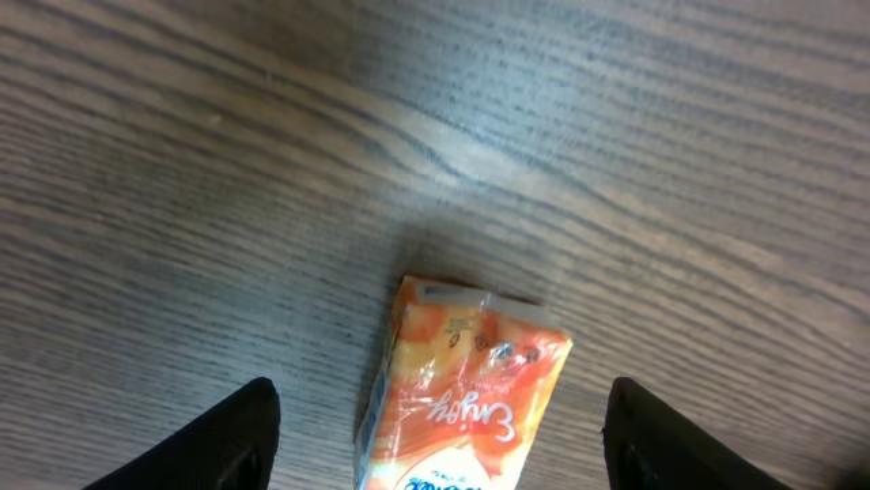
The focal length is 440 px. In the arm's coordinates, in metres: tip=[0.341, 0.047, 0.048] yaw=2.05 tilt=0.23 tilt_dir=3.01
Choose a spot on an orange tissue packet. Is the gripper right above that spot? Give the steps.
Orange tissue packet: at (476, 353)
Spot straight below the gripper: (417, 333)
Offset right in the image ~ 0.018 m
Offset up in the image ~ -0.007 m
Image right, in the arm's axes = (cos(yaw), sin(yaw)) = (cos(2.05), sin(2.05)) = (-0.461, 0.887)
Image up, in the arm's axes = (-sin(yaw), cos(yaw)) = (-0.887, -0.461)
Move = offset right * image right + offset up * image up = 0.018 * (-0.461, 0.887) + (-0.007) * (-0.887, -0.461) = (-0.002, 0.019) m
Target = tip + move = (0.341, 0.047) + (-0.002, 0.019) = (0.339, 0.066) m
Distance to move = sqrt((-0.002)**2 + 0.019**2) = 0.019 m
Lined up (within 0.02 m)? 0.019 < 0.02, so yes
